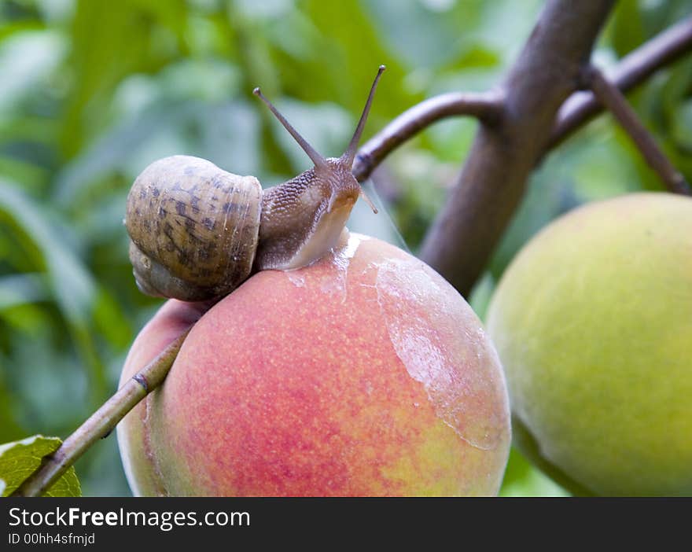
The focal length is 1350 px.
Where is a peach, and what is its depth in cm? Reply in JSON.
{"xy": [322, 388], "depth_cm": 23.0}
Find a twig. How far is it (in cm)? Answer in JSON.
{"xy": [101, 422], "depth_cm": 23.0}
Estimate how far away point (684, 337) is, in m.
0.279
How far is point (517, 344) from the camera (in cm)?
31.0
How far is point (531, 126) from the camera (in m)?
0.330
